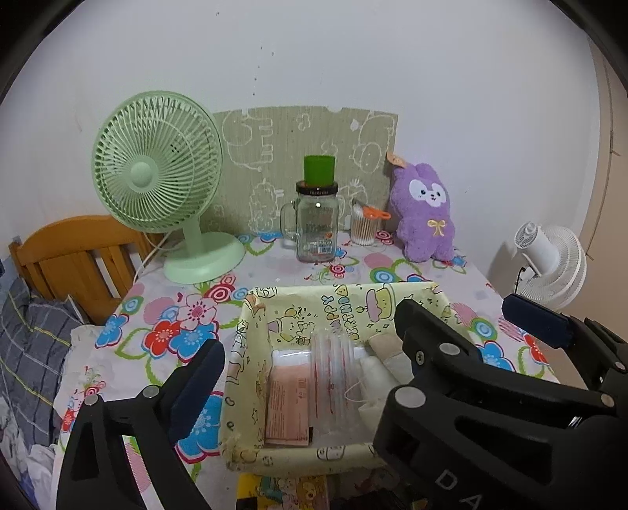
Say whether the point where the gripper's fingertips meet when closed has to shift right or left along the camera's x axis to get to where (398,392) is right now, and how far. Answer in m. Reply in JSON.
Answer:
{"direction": "right", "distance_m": 0.020}

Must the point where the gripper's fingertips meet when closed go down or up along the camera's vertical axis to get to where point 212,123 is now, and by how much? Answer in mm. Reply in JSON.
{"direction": "up", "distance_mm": 224}

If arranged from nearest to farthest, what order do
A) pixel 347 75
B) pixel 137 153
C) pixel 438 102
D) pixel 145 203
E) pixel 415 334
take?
pixel 415 334, pixel 137 153, pixel 145 203, pixel 347 75, pixel 438 102

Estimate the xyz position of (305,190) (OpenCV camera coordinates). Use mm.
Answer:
(-17, -131, 364)

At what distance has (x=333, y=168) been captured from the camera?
0.364 meters

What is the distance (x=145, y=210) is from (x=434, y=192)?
0.513 m

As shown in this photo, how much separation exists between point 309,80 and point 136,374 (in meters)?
0.569

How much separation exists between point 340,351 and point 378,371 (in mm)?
44

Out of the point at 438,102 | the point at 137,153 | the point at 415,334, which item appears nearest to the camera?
the point at 415,334

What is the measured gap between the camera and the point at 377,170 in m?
0.487

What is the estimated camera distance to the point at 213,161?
27.0 centimetres

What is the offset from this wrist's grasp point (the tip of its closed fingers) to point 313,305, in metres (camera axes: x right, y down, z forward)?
(-0.003, -0.005, 0.098)

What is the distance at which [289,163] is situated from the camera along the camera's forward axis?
1.519ft

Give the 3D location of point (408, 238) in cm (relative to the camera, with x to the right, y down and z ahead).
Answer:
(17.8, -7.0, 44.3)

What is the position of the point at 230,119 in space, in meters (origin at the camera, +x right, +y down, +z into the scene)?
(-0.174, -0.313, 0.392)

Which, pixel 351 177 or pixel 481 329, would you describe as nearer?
pixel 481 329

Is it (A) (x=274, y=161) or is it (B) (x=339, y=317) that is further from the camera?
(A) (x=274, y=161)

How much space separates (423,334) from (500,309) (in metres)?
0.376

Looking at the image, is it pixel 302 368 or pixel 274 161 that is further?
pixel 274 161

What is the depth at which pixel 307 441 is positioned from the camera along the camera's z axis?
17.7 centimetres

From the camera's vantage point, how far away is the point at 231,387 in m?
0.139

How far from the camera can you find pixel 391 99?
392 millimetres

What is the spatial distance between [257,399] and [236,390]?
0.133 feet

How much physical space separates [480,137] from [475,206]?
196 millimetres

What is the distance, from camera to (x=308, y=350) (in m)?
0.261

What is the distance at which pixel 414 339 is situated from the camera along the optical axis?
8.0cm

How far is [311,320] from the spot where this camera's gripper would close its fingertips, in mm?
108
